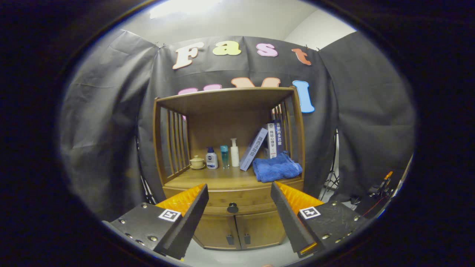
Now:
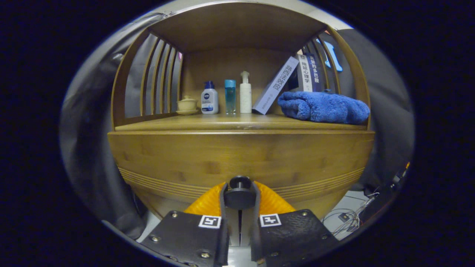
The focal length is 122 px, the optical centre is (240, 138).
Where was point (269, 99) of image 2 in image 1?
[248, 162]
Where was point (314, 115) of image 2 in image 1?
[262, 180]
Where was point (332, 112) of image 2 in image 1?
[271, 178]
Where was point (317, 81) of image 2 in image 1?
[279, 143]
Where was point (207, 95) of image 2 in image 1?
[210, 157]
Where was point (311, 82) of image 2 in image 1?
[276, 146]
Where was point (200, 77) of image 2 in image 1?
[202, 137]
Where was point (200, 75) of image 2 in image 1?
[201, 136]
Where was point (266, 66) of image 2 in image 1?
[248, 127]
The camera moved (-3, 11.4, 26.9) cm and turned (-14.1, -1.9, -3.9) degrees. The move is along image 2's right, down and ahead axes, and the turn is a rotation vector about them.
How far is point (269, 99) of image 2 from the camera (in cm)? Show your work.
In image 1: (248, 162)
Lens distortion: too large to triangulate
Depth ~ 32.1 cm
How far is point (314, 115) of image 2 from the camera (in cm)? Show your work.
In image 1: (262, 180)
Lens distortion: too large to triangulate
Depth ~ 15.9 cm
